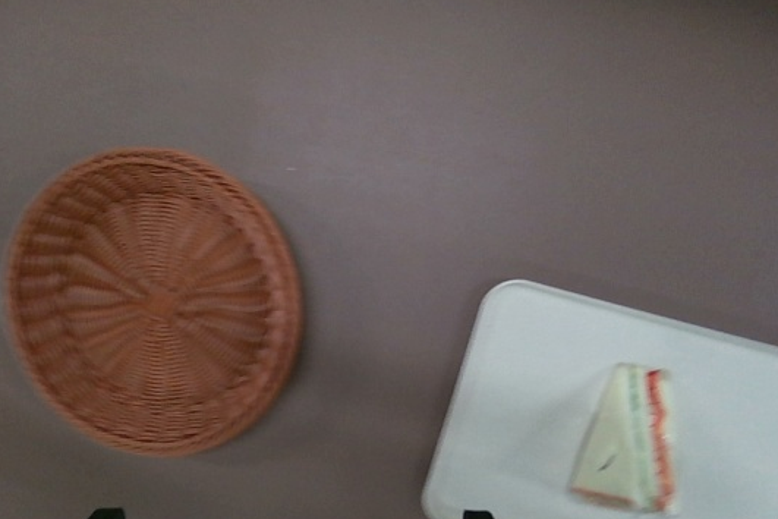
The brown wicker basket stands 5.9 cm high.
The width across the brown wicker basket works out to 28.8 cm.
